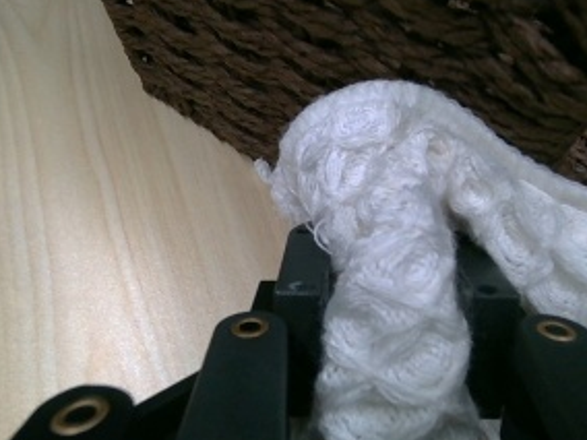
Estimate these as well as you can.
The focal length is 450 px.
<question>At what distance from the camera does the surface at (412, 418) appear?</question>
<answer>2.6 in</answer>
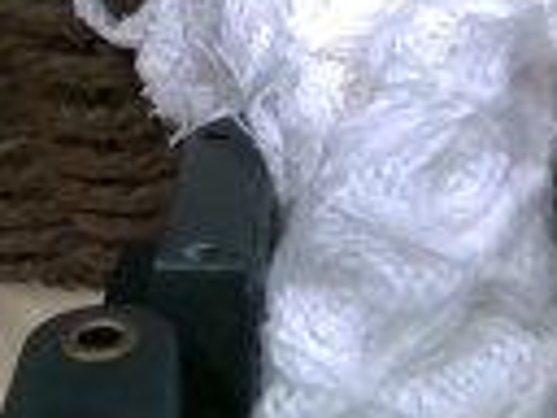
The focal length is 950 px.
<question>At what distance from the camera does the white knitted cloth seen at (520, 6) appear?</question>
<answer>3.1 in</answer>
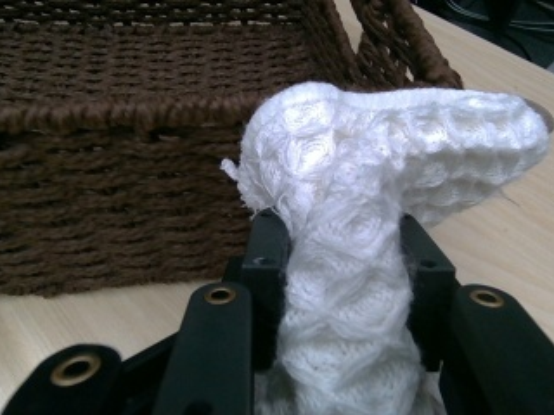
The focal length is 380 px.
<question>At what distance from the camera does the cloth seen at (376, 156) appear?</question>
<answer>3.1 in</answer>
